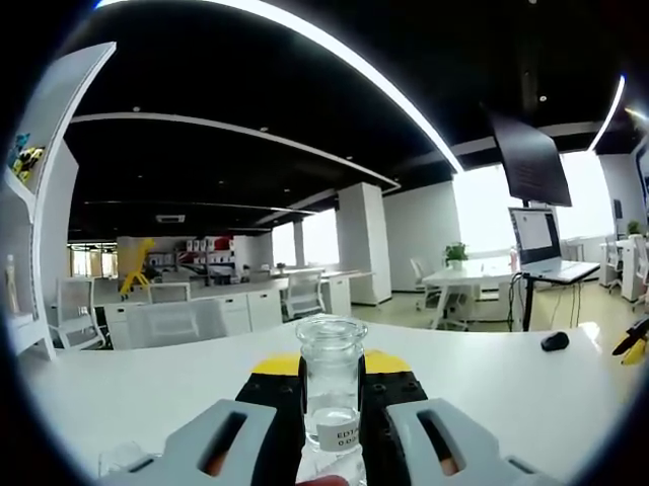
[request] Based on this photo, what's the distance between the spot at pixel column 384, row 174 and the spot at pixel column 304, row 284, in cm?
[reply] 305.8 cm
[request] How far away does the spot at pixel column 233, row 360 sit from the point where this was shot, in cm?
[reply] 54.7 cm
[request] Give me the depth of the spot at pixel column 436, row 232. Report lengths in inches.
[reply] 179.1 in
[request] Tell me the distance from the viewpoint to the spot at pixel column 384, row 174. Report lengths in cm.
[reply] 433.0 cm
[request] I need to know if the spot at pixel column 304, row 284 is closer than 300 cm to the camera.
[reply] Yes
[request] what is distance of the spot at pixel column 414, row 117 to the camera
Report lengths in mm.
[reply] 2037 mm
